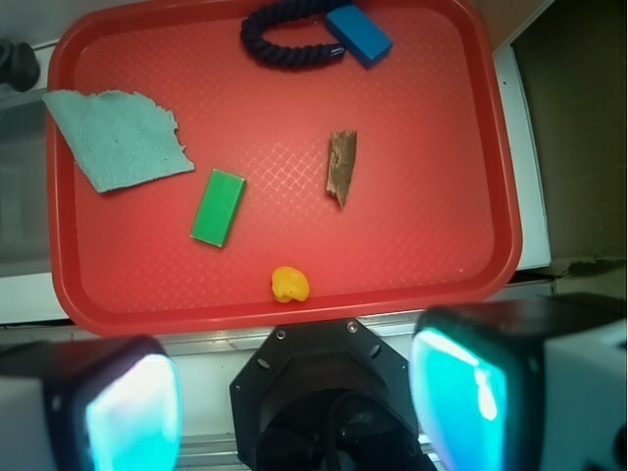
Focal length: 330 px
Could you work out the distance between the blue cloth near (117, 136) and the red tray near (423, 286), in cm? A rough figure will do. Roughly 30 cm.
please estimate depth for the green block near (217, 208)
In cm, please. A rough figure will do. Roughly 27 cm.
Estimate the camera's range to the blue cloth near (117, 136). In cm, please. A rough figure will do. Roughly 28 cm.
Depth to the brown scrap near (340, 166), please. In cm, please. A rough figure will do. Roughly 27 cm.
